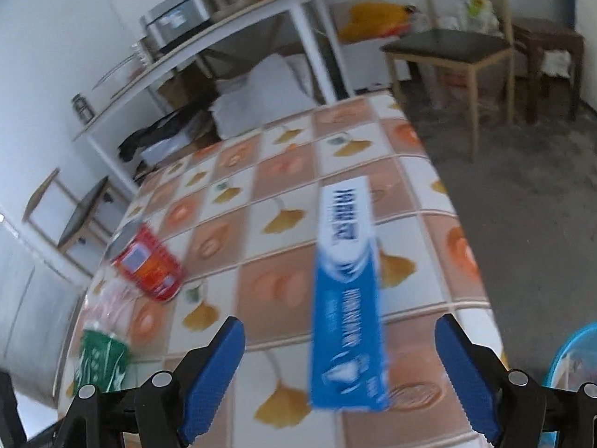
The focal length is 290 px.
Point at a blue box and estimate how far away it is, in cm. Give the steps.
Location: (347, 295)
Endpoints: (312, 294), (379, 294)
Apparent size = 379 - 312 = 67 px
True size ≈ 4.7 cm
Distance = focal length · true size / apparent size = 290 · 4.7 / 67 = 20.3 cm
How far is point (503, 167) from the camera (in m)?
0.845
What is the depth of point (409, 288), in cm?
21.6
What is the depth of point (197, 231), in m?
0.358
